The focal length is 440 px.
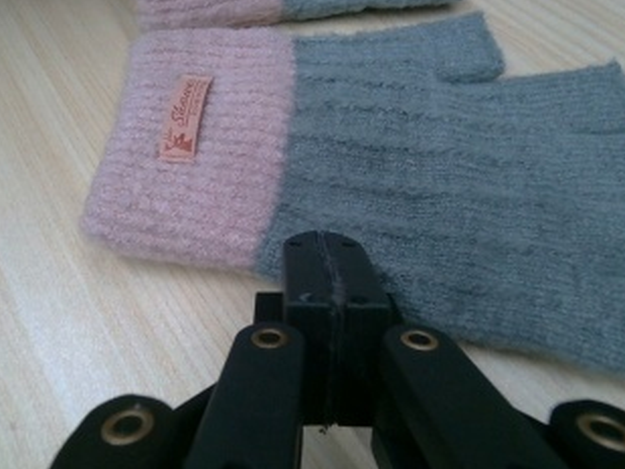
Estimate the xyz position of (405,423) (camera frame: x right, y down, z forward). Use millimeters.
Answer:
(13, 27, 65)

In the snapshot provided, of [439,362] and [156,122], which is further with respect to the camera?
[156,122]

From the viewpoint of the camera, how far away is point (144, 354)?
0.110m

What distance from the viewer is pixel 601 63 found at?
0.150 meters

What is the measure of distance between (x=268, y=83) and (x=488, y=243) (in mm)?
78

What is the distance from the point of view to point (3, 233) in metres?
0.126

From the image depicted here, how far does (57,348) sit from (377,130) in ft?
0.340

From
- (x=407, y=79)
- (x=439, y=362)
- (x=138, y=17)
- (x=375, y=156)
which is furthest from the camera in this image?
(x=138, y=17)

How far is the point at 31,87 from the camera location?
15.2 centimetres

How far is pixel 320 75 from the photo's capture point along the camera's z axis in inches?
5.31

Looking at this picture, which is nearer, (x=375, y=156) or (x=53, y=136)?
(x=375, y=156)

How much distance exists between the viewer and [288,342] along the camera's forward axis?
0.225 feet

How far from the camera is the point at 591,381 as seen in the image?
3.57 inches

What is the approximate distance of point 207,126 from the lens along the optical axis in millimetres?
126

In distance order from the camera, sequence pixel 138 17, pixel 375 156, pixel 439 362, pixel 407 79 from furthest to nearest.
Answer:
pixel 138 17, pixel 407 79, pixel 375 156, pixel 439 362

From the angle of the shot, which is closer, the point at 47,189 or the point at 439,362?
the point at 439,362

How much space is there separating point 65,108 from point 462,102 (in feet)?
0.430

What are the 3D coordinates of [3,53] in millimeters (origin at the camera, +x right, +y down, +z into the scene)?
(-121, -71, 161)

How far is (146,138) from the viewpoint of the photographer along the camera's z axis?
123 mm

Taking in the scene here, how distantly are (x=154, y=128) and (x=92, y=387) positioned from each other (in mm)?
71

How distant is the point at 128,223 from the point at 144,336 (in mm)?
31

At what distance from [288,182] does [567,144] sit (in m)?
0.072

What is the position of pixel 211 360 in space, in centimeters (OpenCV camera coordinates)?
(-2.6, 3.2, 10.9)
